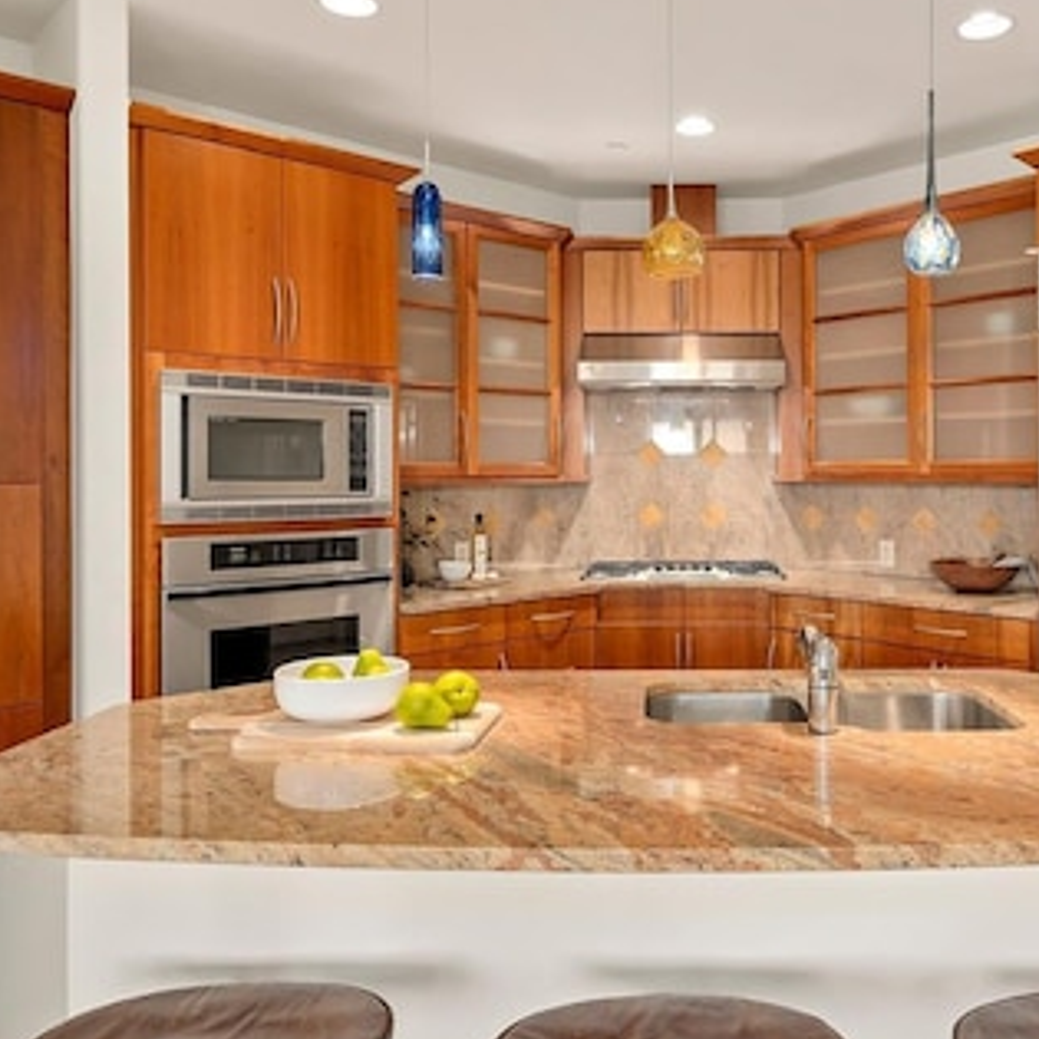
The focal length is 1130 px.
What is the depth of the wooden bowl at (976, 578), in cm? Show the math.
Opposite edges: (930, 566), (1019, 574)
True span ≈ 32.6 cm
Span in pixels = √((1019 - 930)² + (574 - 566)²) = 89 px
Depth = focal length · true span / span in pixels = 1130 · 32.6 / 89 = 413.9 cm
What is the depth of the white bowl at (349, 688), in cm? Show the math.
Opposite edges: (273, 696), (409, 678)
True span ≈ 22.9 cm
Span in pixels = √((409 - 273)² + (696 - 678)²) = 137 px
Depth = focal length · true span / span in pixels = 1130 · 22.9 / 137 = 188.9 cm
